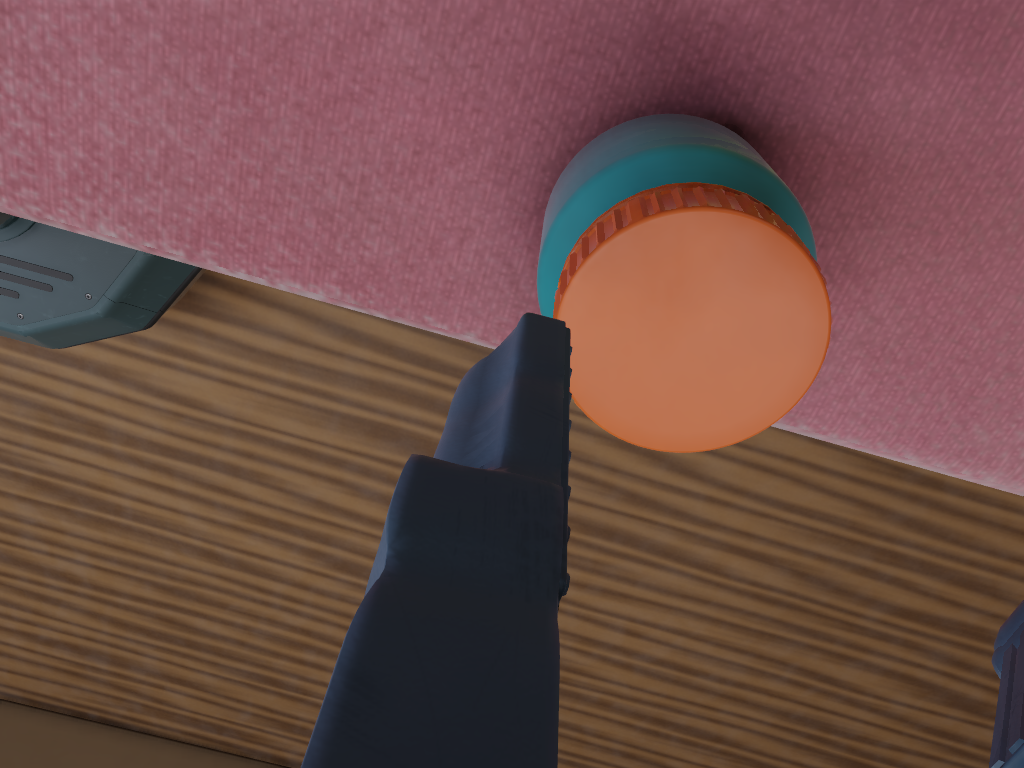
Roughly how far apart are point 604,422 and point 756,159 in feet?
0.286

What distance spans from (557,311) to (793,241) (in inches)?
2.37

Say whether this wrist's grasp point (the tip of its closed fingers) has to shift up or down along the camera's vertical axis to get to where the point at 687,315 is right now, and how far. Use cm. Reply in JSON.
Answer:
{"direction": "up", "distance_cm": 2.0}

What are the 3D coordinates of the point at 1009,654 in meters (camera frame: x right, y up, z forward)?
(0.088, -0.048, 0.136)

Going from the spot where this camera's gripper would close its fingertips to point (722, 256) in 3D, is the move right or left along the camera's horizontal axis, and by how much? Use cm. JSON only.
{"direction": "right", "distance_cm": 4.4}

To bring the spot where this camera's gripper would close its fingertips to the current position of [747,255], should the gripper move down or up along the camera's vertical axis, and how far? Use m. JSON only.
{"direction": "up", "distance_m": 0.034}

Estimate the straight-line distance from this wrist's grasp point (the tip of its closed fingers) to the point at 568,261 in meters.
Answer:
0.075

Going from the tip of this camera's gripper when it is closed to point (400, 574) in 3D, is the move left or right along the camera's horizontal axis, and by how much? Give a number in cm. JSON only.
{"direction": "left", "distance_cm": 1.9}

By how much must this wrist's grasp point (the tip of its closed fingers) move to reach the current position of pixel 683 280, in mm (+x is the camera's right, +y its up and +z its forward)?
(35, 28, 43)

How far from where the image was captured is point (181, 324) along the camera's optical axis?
1.184 metres

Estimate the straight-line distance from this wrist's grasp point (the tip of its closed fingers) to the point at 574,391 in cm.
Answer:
6.1

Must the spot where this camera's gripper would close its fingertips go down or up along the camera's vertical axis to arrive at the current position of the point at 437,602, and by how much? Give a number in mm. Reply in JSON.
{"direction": "down", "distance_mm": 19}

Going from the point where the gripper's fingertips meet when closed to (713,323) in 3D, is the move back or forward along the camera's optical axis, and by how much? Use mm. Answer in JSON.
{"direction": "forward", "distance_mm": 48}

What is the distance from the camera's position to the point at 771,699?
1.490m

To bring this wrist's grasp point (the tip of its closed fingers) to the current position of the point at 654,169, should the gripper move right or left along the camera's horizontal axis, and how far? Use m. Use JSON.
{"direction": "right", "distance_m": 0.031}

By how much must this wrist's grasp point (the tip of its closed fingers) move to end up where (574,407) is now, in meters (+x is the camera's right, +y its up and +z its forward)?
(0.090, -0.034, 1.052)

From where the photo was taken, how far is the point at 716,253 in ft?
0.620

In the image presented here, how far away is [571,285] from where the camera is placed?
19.6 cm

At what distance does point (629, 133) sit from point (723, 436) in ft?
0.324

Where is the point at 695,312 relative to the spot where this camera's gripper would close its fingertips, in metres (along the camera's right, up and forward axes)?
(0.039, 0.021, 0.047)
